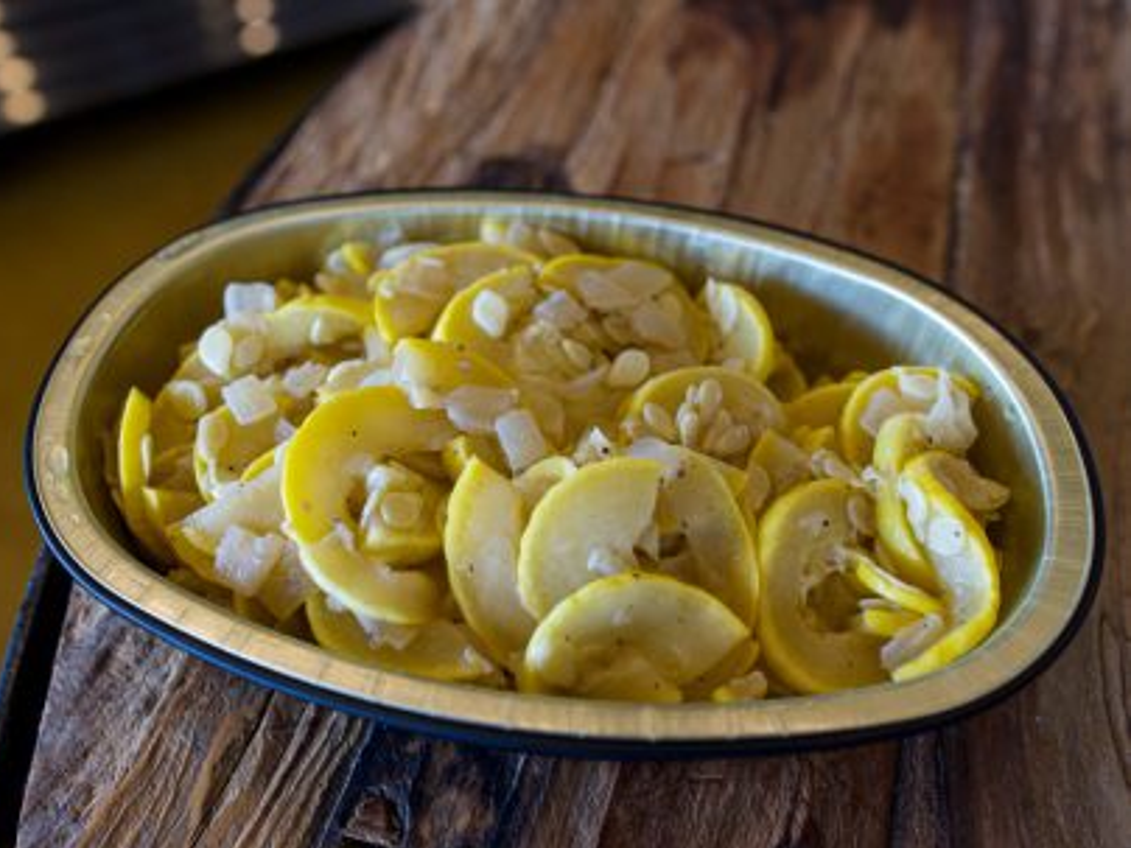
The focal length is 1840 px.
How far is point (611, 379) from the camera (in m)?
0.38
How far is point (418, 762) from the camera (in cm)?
34.0
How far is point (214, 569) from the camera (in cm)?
34.6
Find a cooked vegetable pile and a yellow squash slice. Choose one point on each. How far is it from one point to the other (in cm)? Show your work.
Cooked vegetable pile: at (558, 482), depth ~ 34.1 cm
Yellow squash slice: at (337, 485), depth ~ 34.8 cm
Gap across the image ~ 4.2 cm
Depth gap = 34.8 - 34.1 = 0.7 cm
Distance = sqrt(gap across the image**2 + depth gap**2) = sqrt(4.2**2 + 0.7**2) = 4.3 cm
